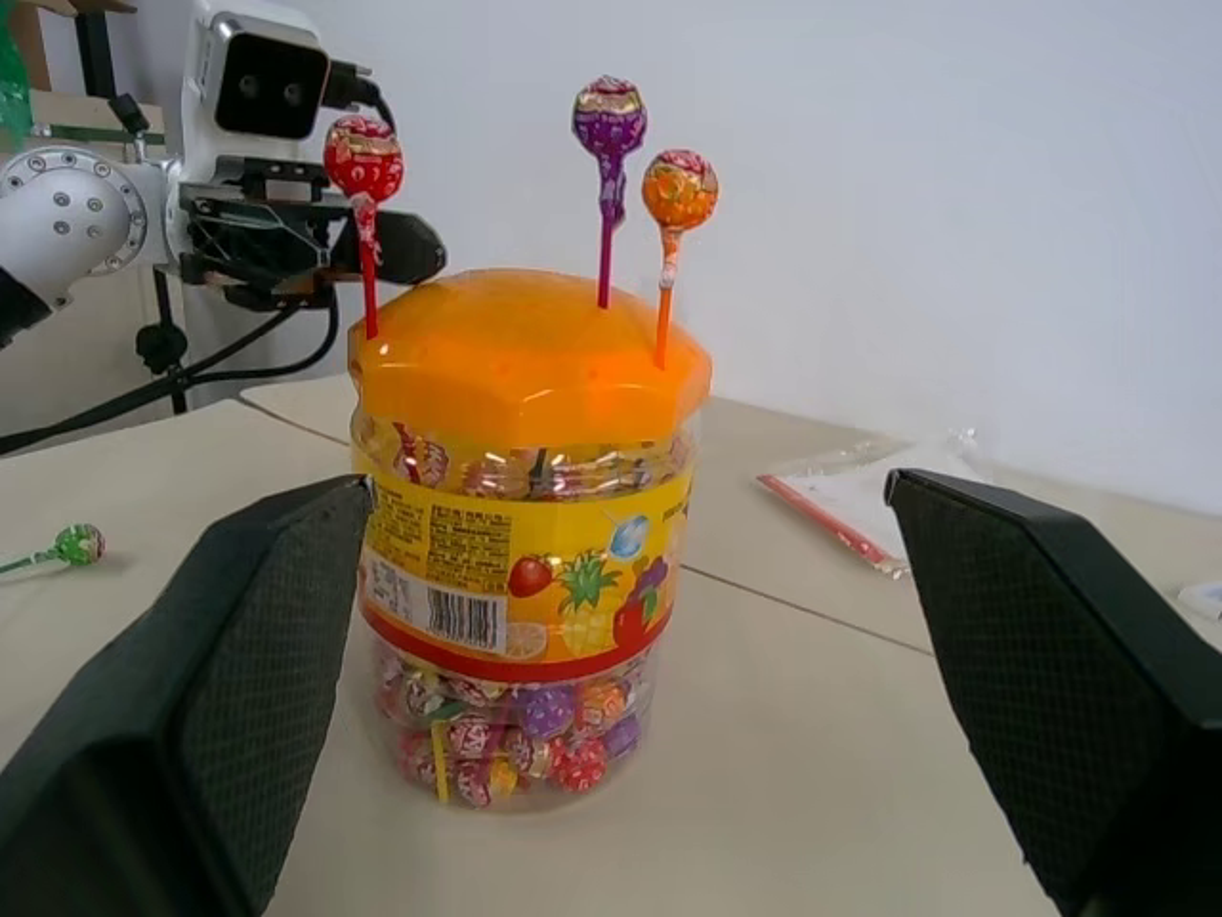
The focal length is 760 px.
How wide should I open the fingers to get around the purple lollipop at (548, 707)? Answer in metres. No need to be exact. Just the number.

0.02

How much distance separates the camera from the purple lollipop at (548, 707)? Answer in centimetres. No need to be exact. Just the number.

26

